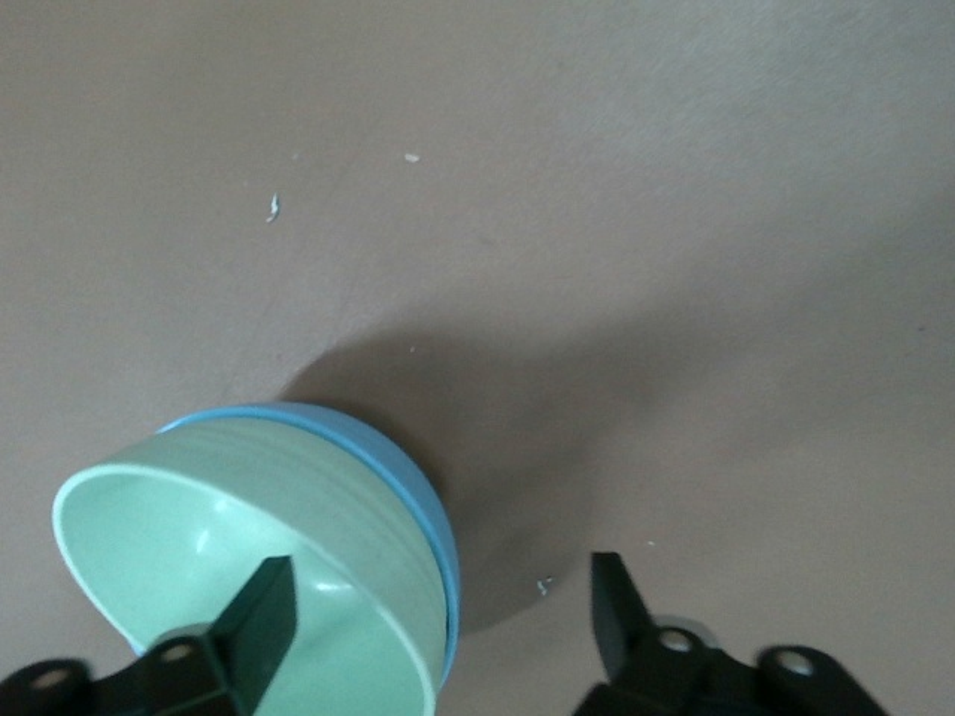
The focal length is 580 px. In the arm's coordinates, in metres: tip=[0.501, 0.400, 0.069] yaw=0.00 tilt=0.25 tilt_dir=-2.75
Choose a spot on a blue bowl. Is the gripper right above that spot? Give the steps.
Blue bowl: at (411, 484)
Where the gripper would land: (443, 570)
Gap right in the image ≈ -0.015 m
Gap up in the image ≈ 0.018 m
Image right, in the arm's axes = (cos(yaw), sin(yaw)) = (cos(0.00), sin(0.00)) = (1.000, 0.000)
Image up, in the arm's axes = (-sin(yaw), cos(yaw)) = (0.000, 1.000)
Move = gap right · image right + gap up · image up = -0.015 · (1.000, 0.000) + 0.018 · (0.000, 1.000) = (-0.015, 0.018) m
New position = tip + move = (0.501, 0.400) + (-0.015, 0.018) = (0.486, 0.418) m
Distance to move = √((-0.015)² + 0.018²) = 0.023 m
Lined up (within 0.02 m)? 0.023 ≥ 0.02, so no
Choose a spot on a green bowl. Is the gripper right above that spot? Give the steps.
Green bowl: at (226, 554)
Where the gripper would land: (443, 570)
Gap right in the image ≈ -0.097 m
Gap up in the image ≈ -0.025 m, ignoring height (the point only appears above the landing spot because of the viewpoint)
Image right, in the arm's axes = (cos(yaw), sin(yaw)) = (cos(0.00), sin(0.00)) = (1.000, 0.000)
Image up, in the arm's axes = (-sin(yaw), cos(yaw)) = (0.000, 1.000)
Move = gap right · image right + gap up · image up = -0.097 · (1.000, 0.000) + (-0.025) · (0.000, 1.000) = (-0.097, -0.025) m
New position = tip + move = (0.501, 0.400) + (-0.097, -0.025) = (0.404, 0.375) m
Distance to move = √((-0.097)² + (-0.025)²) = 0.100 m
Lined up (within 0.02 m)? 0.100 ≥ 0.02, so no
